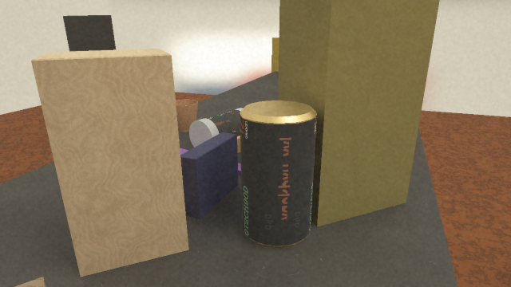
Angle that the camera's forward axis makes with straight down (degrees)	70°
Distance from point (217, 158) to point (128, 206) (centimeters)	11.9 cm
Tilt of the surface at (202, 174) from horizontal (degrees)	90°
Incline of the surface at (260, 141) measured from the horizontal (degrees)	90°
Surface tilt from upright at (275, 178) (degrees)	0°
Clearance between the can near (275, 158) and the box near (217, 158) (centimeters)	4.5 cm
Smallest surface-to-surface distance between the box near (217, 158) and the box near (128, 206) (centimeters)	0.7 cm
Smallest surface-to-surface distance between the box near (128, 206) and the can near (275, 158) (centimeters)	5.3 cm
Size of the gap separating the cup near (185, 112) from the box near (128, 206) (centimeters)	28.1 cm
